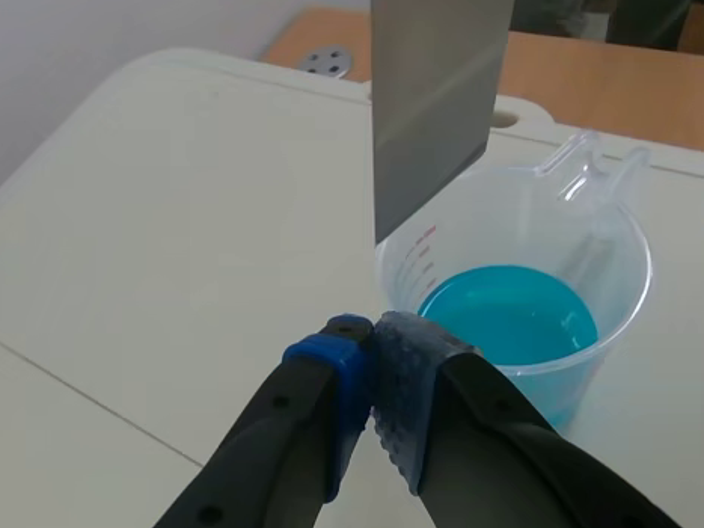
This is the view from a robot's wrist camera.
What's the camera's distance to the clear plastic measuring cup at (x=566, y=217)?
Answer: 24.1cm
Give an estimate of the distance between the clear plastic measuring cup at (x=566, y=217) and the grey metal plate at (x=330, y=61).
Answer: 65.0cm
